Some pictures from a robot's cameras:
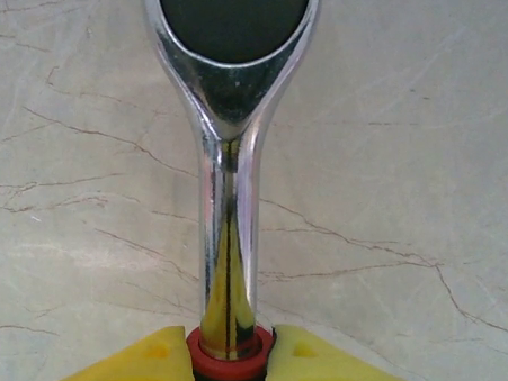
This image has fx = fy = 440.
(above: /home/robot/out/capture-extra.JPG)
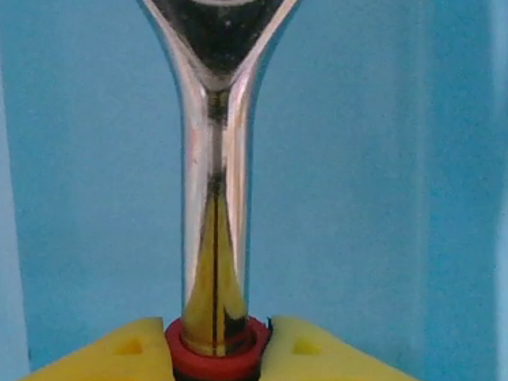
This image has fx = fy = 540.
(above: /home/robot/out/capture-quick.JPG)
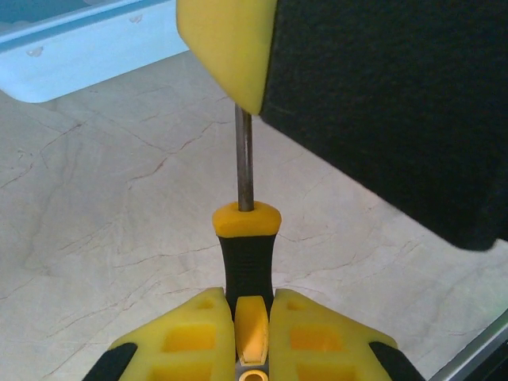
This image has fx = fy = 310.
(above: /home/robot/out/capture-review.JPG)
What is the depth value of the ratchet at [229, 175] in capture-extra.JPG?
around 7.2 cm
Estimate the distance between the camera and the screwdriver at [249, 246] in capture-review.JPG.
around 8.2 cm
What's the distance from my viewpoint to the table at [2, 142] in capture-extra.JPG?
around 10.1 cm
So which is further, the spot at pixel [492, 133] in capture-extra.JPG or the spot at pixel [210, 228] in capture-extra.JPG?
the spot at pixel [492, 133] in capture-extra.JPG
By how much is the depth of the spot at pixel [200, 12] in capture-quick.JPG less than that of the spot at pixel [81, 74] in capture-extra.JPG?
2.8 cm
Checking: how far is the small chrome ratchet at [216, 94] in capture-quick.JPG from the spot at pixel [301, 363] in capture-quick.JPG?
around 3.9 cm
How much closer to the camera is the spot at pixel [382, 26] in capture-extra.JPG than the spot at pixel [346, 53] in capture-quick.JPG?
6.5 cm
